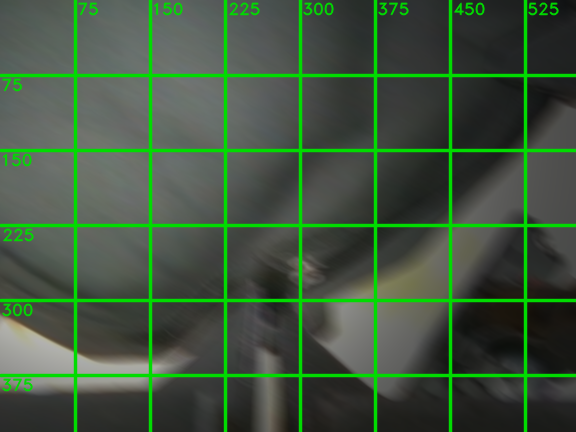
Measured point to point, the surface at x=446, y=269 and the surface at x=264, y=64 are 26.1 centimetres apart.
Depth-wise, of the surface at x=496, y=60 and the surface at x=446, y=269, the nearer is the surface at x=496, y=60.
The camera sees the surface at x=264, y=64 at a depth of 23.6 centimetres.
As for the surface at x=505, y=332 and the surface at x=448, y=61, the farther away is the surface at x=505, y=332.
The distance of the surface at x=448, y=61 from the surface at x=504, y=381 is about 31.3 centimetres.
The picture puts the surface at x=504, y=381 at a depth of 44.6 centimetres.
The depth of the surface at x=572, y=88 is 22.9 centimetres.
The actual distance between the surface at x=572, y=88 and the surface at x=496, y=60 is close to 3.5 centimetres.
